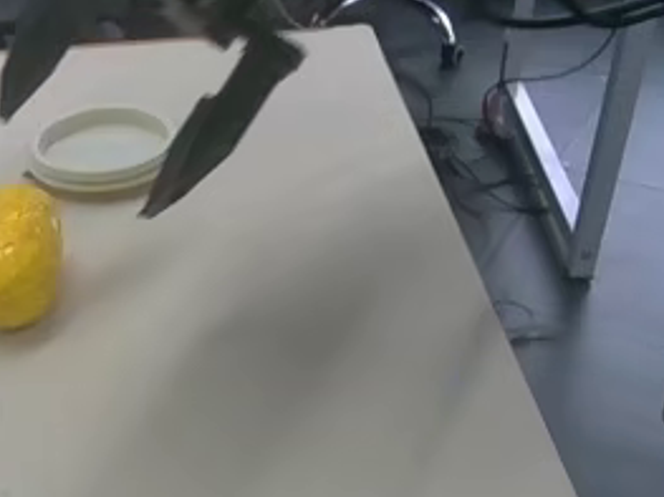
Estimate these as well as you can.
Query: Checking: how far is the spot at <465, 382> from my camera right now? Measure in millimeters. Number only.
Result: 374
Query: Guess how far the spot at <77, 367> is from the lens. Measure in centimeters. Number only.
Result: 37
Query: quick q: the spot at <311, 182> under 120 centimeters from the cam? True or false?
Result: true
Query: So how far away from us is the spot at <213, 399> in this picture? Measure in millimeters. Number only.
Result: 361
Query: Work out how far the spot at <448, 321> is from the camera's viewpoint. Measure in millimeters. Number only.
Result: 405
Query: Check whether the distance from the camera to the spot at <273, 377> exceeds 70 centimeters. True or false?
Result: false
